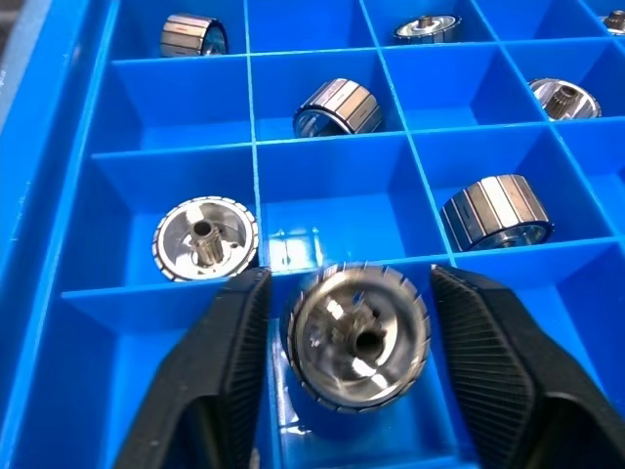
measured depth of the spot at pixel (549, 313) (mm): 140
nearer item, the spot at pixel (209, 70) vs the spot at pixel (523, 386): spot at pixel (523, 386)
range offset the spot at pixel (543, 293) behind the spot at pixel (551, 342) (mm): 78
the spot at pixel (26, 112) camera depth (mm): 113
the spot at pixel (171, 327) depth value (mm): 126
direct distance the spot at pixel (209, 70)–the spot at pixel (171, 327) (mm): 101
